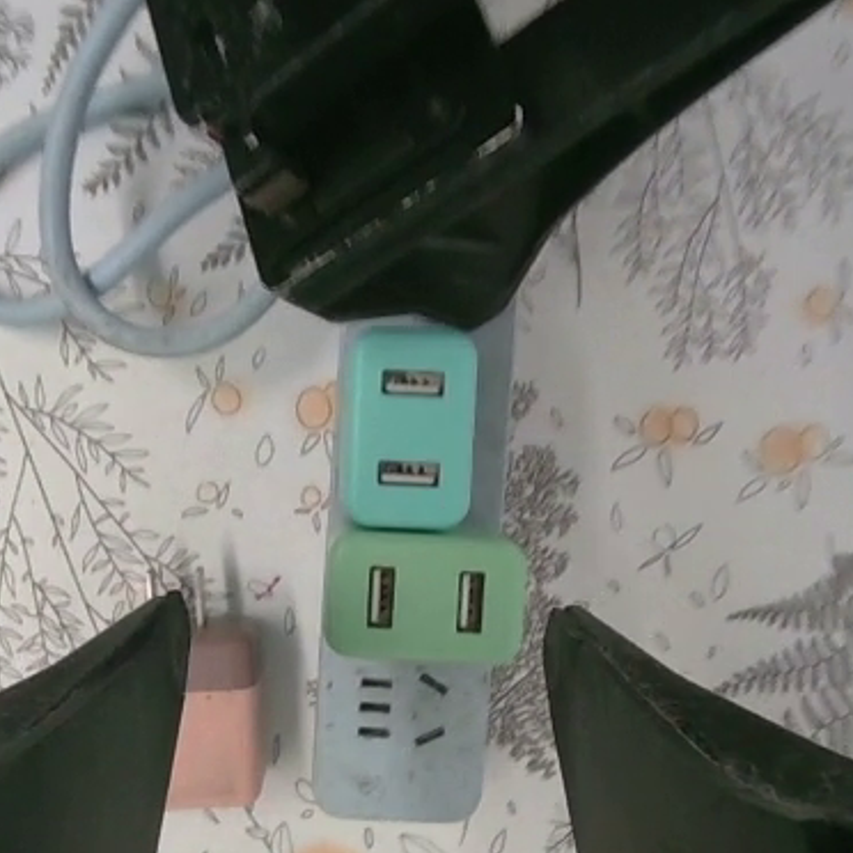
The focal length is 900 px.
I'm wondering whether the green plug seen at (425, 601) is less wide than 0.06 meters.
yes
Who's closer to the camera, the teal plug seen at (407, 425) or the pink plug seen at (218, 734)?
the teal plug
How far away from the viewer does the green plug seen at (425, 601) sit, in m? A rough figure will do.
0.18 meters
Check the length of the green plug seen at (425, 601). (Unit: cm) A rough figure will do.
4 centimeters
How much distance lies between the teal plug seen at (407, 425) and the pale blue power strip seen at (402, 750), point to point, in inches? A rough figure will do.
4 inches
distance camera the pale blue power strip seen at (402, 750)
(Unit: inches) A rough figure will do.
9 inches
